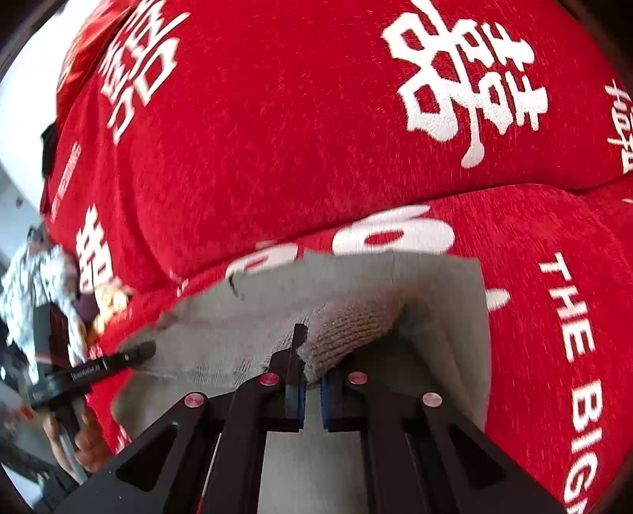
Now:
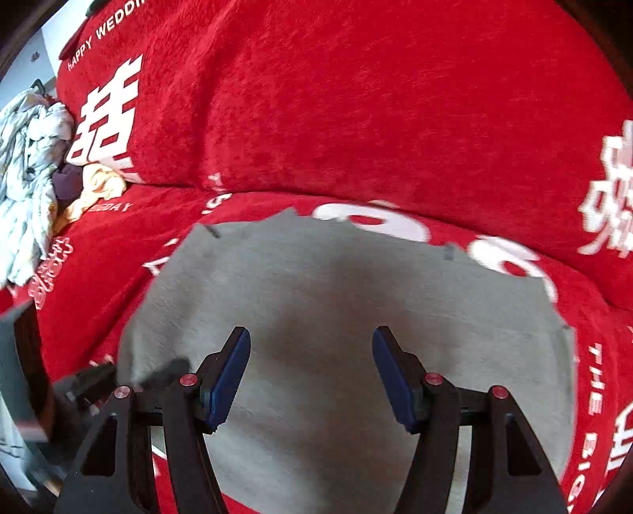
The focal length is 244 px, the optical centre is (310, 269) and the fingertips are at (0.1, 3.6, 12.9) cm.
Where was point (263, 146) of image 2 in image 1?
[176, 245]
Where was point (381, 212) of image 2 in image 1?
[267, 250]
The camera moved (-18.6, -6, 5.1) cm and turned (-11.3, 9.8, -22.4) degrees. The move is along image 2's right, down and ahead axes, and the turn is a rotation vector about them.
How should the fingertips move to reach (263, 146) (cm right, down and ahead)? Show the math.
In image 1: (176, 245)
Lens distortion: too large to triangulate
Depth by eye ≈ 25.4 cm
Right of the camera ≈ -5.5 cm
Down from the camera ≈ -14.3 cm
From the fingertips = (right, down, depth) − fingertips = (-5.5, -14.3, 25.4) − (0.1, 3.6, 12.9) = (-5.6, -17.9, 12.5) cm
Between the fingers? no
